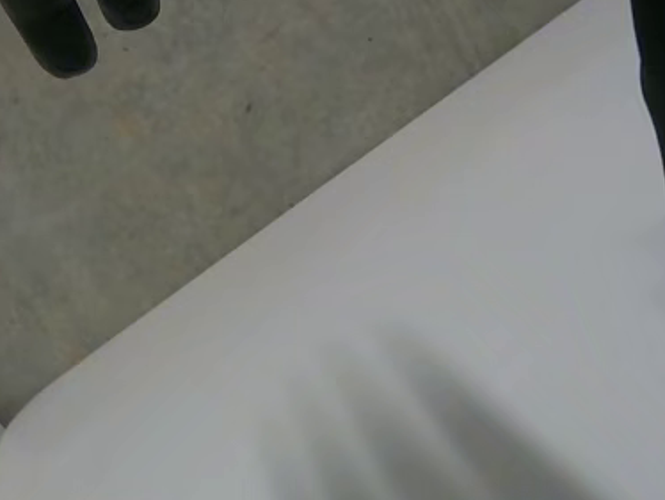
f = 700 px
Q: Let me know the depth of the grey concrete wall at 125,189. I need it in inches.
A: 24.9
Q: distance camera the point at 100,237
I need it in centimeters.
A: 63.9
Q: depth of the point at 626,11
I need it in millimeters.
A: 600
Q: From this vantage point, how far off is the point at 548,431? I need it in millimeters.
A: 278
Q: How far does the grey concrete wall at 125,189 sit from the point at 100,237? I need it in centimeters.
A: 5.0
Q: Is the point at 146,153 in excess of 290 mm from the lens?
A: Yes.
